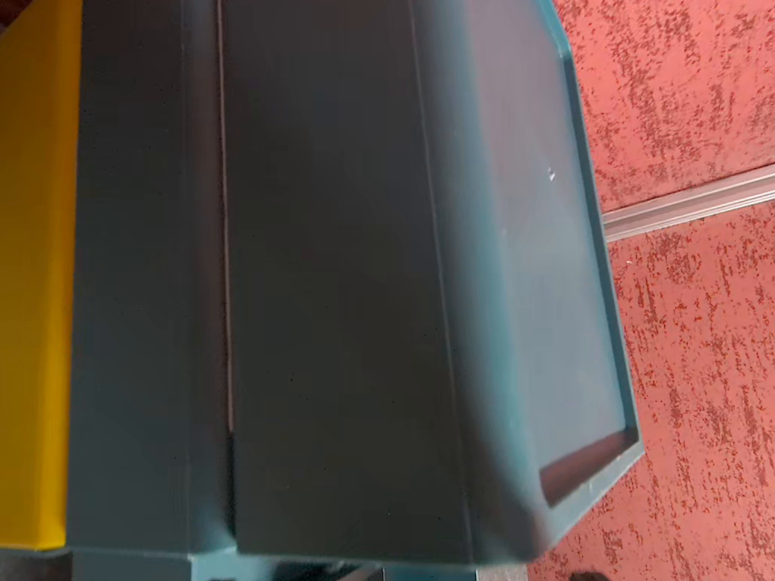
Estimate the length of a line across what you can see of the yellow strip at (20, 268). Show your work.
Physical size ≈ 19.8 cm
Edges: (12, 547), (29, 5)
Apparent size = √((29 − 12)² + (547 − 5)²) = 542 px
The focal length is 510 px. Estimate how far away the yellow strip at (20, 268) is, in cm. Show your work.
Depth = focal length × physical size / apparent size = 510 × 19.8 / 542 = 18.6 cm
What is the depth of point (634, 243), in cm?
73.4
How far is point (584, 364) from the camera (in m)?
0.18
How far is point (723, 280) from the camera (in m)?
0.68
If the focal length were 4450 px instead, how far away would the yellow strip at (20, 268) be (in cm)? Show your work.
Depth = focal length × physical size / apparent size = 4450 × 19.8 / 542 = 162.6 cm
